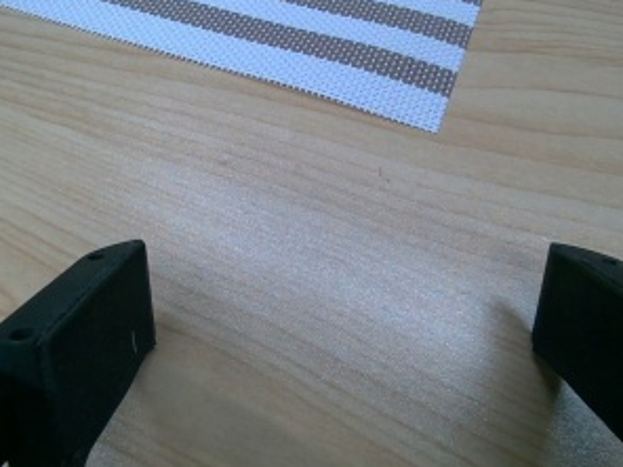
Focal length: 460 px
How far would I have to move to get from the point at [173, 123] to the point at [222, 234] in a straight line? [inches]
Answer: roughly 1.6 inches
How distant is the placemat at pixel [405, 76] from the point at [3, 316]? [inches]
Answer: roughly 4.9 inches
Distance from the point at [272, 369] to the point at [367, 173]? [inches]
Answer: Best guess: 2.2 inches.
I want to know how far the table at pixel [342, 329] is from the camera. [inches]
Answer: Somewhere near 4.0 inches.
